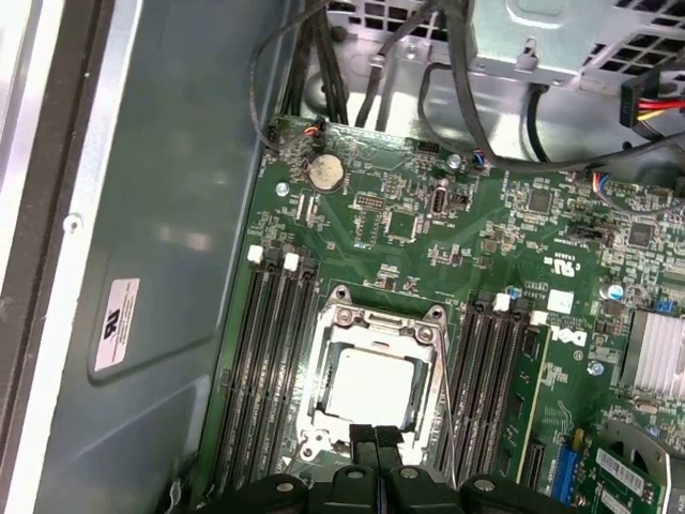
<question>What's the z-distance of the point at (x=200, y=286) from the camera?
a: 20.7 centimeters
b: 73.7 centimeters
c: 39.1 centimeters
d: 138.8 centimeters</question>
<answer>a</answer>
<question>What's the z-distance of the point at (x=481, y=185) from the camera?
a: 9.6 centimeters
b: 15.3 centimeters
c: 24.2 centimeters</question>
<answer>c</answer>
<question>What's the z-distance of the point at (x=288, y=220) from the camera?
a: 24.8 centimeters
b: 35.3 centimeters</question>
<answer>a</answer>
